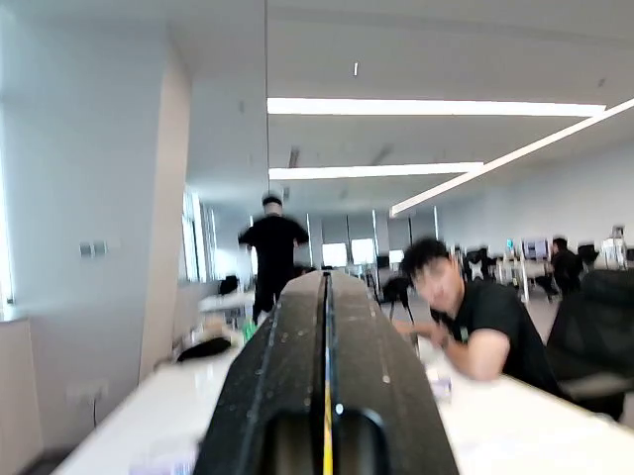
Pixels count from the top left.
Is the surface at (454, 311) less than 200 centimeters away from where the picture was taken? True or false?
True
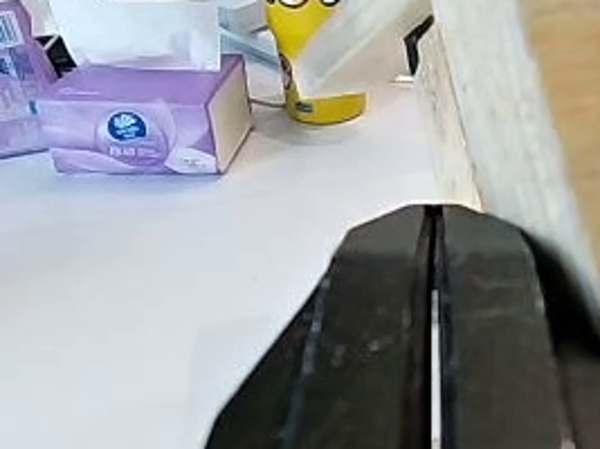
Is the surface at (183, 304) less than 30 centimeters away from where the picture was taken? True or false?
False
